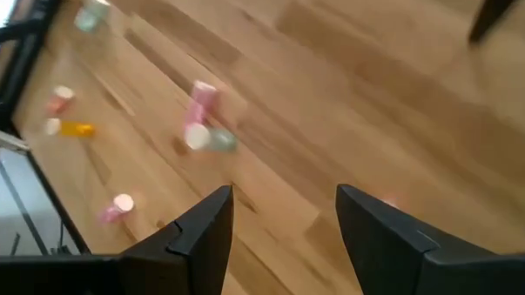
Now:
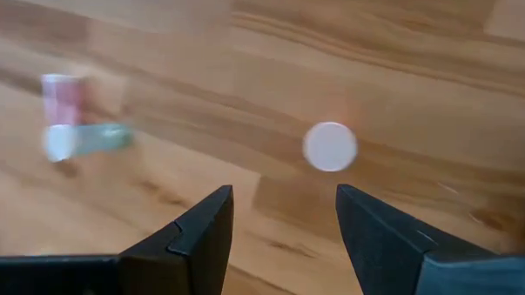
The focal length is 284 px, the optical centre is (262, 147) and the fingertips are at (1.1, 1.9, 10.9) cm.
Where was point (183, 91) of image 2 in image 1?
[286, 130]
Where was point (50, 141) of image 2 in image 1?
[188, 133]
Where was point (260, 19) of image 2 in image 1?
[364, 104]
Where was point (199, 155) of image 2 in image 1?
[279, 179]
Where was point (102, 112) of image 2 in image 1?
[222, 120]
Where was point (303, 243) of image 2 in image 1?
[333, 278]
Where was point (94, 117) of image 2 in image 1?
[215, 120]
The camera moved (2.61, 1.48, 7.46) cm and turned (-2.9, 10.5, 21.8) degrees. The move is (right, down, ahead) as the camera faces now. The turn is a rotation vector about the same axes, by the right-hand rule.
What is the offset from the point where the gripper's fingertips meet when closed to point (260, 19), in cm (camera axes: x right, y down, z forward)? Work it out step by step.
Same point in image 1: (364, 104)
Lens distortion: small
Without the rotation = (364, 104) rotated by (2.9, -10.5, -21.8) degrees = (285, 67)
Shift in y = 67 - 19 = 48 px
Pixels from centre = 67 - 147 = -80 px
Depth = (focal length * move down - pixels from centre * move ahead) / shift = (284 * 1.48 - (-80) * 7.46) / 48 = (420.32 - (-596.8)) / 48 = 1017.12 / 48 = 21.2 cm
Right of the camera = (x - centre x) * depth / focal length = (260 - 262) * 21.2 / 284 = -0.1 cm
Down from the camera = (y - centre y) * depth / focal length = (19 - 147) * 21.2 / 284 = -9.6 cm
From the fingertips = (right, down, depth) - fingertips = (-0.1, -9.6, 21.2) - (1.1, 1.9, 10.9) = (-1.2, -11.5, 10.3) cm
Between the fingers? no
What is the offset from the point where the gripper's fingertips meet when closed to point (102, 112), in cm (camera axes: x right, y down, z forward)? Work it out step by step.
Same point in image 1: (222, 120)
Lens distortion: small
Without the rotation = (222, 120) rotated by (2.9, -10.5, -21.8) degrees = (157, 132)
Shift in x = 157 - 102 = 55 px
Pixels from centre = 157 - 262 = -105 px
Depth = (focal length * move right - pixels from centre * move ahead) / shift = (284 * 2.61 - (-105) * 7.46) / 55 = (741.24 - (-783.3)) / 55 = 1524.54 / 55 = 27.7 cm
Right of the camera ≈ -15.8 cm
Down from the camera ≈ -3.4 cm
From the fingertips = (right, down, depth) - fingertips = (-15.8, -3.4, 27.7) - (1.1, 1.9, 10.9) = (-16.9, -5.3, 16.8) cm
Between the fingers? no
